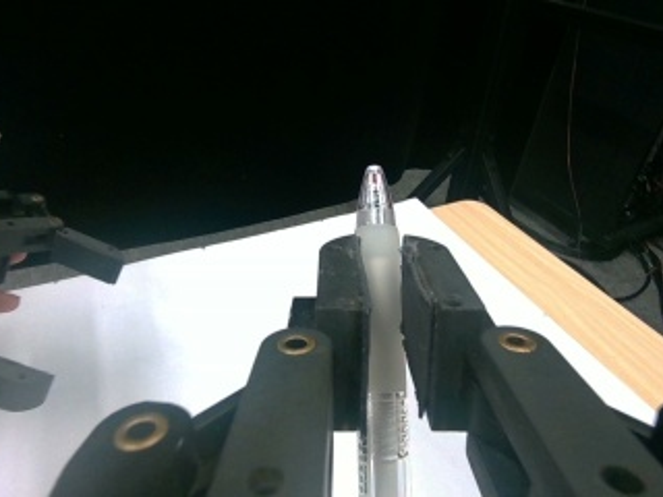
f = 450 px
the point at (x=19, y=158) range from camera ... 25.5 inches.
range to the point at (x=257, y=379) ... 2.5 inches.
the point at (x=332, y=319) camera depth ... 3.1 inches.
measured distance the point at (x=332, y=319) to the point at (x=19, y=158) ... 29.1 inches.
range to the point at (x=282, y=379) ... 2.5 inches.
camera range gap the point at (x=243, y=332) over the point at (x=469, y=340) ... 10.9 inches.
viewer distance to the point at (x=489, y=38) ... 44.9 inches.
